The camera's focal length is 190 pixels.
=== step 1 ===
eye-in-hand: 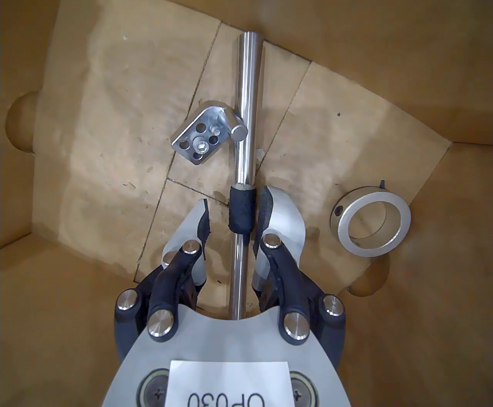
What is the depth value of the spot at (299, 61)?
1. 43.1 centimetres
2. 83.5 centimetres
1. 43.1 centimetres
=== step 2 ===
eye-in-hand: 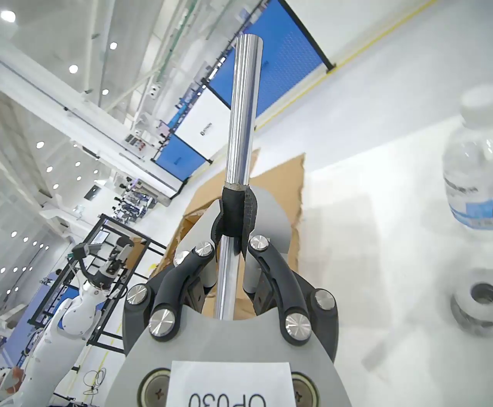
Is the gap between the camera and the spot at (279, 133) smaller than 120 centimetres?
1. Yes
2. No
2. No
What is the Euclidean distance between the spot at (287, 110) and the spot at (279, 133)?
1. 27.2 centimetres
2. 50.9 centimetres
2. 50.9 centimetres
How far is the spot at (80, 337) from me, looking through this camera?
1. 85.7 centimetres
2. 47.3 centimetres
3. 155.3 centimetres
2. 47.3 centimetres
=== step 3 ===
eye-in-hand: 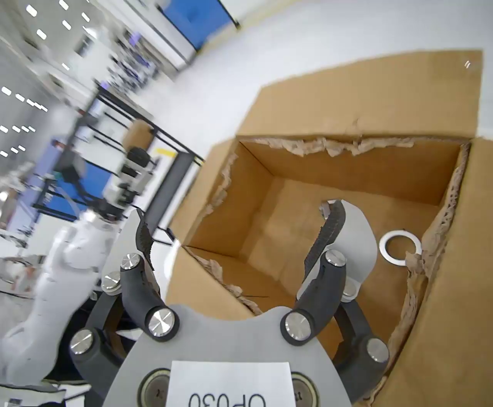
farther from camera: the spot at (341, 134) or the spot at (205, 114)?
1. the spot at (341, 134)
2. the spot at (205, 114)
2. the spot at (205, 114)
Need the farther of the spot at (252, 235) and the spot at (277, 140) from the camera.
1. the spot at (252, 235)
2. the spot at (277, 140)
1. the spot at (252, 235)
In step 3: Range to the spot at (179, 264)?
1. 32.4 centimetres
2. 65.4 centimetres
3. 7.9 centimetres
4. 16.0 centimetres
1. 32.4 centimetres
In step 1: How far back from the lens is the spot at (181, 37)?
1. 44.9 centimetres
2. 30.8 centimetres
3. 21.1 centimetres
1. 44.9 centimetres
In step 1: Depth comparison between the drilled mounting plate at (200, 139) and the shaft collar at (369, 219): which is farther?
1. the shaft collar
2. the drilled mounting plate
1. the shaft collar
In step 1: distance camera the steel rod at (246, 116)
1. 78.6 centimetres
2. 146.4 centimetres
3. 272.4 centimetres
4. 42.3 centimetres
4. 42.3 centimetres
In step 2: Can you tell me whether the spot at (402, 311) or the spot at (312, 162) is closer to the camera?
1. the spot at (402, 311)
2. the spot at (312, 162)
1. the spot at (402, 311)
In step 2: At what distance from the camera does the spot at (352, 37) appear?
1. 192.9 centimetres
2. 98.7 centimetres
1. 192.9 centimetres
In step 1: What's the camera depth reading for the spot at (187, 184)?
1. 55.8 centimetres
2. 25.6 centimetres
1. 55.8 centimetres
